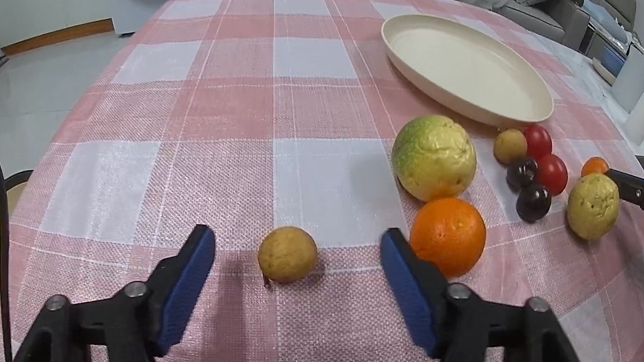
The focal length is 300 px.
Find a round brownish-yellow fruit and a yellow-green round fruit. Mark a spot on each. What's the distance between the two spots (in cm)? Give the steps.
Round brownish-yellow fruit: at (289, 249), depth ≈ 11.8 cm
Yellow-green round fruit: at (434, 154), depth ≈ 13.5 cm
Offset in the image plane ≈ 8.1 cm
Depth offset = 13.5 − 11.8 = 1.7 cm
Total distance = √(offset in the image plane² + depth offset²) = √(8.1² + 1.7²) = 8.3 cm
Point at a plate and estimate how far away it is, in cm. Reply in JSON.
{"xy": [461, 67], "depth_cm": 27.5}
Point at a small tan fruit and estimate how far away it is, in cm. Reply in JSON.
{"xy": [511, 143], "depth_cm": 17.3}
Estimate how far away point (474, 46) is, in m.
0.307
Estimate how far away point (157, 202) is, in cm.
15.4
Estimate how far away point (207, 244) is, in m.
0.106
